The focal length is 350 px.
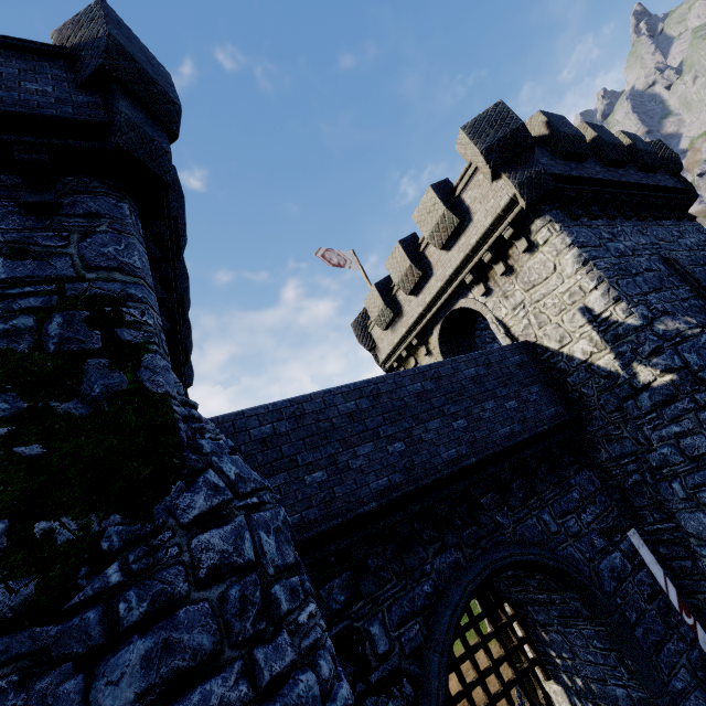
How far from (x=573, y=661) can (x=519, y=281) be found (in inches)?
397

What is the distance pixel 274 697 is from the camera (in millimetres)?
2793

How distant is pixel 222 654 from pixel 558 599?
29.7 feet

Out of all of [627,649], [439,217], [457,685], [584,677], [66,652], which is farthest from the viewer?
[457,685]

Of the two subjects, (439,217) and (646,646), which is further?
(439,217)

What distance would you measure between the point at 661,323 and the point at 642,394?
1718 mm

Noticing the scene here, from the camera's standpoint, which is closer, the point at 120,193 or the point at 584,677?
the point at 120,193

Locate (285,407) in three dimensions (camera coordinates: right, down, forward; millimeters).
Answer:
(-1378, 1109, 7172)

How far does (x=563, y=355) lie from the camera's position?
10141 mm

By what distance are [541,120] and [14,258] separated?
13718 mm

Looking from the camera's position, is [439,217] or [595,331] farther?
[439,217]

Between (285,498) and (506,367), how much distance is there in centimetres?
705

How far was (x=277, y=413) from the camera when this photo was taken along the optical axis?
705cm

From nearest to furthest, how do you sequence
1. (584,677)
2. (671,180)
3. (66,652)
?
(66,652) → (584,677) → (671,180)

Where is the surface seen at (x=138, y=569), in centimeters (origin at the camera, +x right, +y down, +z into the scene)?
(-177, 179, 291)

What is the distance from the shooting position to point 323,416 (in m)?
7.35

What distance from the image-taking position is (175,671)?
8.71 feet

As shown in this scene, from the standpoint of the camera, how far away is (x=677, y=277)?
34.0 feet

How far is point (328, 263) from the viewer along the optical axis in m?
18.3

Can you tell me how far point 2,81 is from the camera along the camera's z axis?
15.6 feet

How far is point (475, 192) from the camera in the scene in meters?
11.2

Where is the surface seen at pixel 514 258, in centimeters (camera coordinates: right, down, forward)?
(500, -292, 1093)

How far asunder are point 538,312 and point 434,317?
14.2 ft
